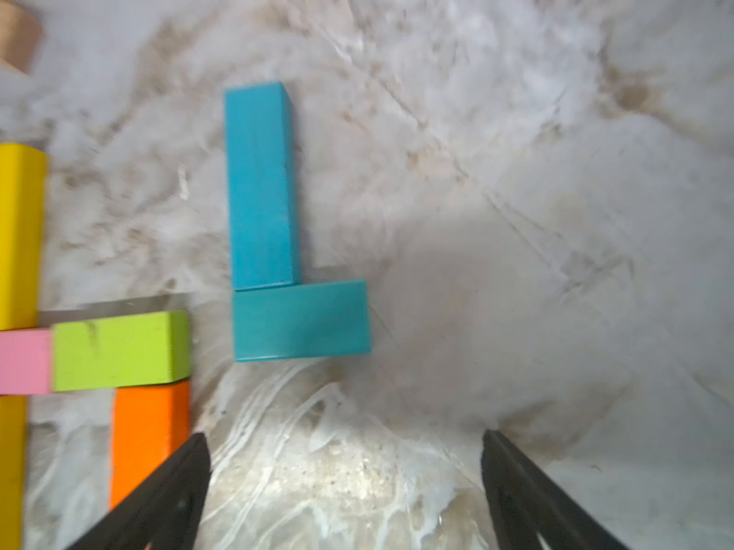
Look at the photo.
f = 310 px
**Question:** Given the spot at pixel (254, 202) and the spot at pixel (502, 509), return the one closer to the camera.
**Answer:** the spot at pixel (502, 509)

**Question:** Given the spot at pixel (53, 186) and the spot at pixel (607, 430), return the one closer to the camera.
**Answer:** the spot at pixel (607, 430)

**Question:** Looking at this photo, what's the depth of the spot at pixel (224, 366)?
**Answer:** approx. 14cm

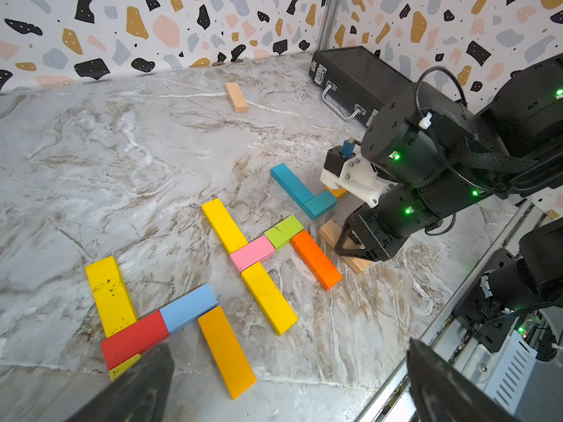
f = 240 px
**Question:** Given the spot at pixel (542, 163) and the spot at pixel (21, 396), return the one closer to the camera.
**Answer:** the spot at pixel (542, 163)

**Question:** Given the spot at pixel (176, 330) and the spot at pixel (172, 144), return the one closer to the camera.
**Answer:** the spot at pixel (176, 330)

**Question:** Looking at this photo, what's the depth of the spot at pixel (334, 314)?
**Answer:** approx. 32cm

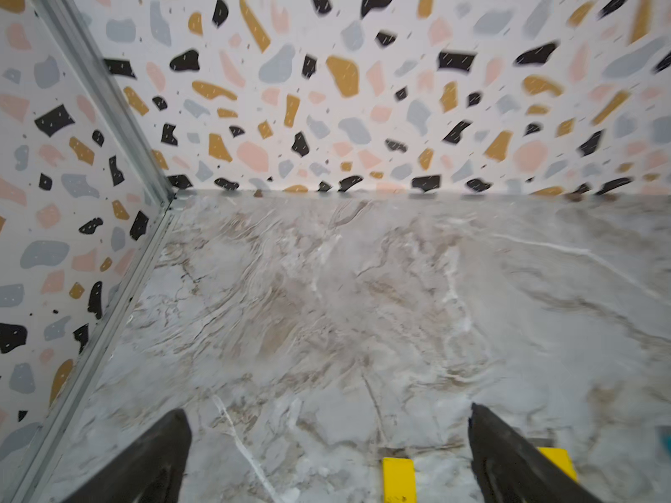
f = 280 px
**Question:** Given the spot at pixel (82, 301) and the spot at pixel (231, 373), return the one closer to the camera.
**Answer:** the spot at pixel (231, 373)

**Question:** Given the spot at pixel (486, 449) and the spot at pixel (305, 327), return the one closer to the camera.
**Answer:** the spot at pixel (486, 449)

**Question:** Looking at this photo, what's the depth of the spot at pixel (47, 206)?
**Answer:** approx. 36cm

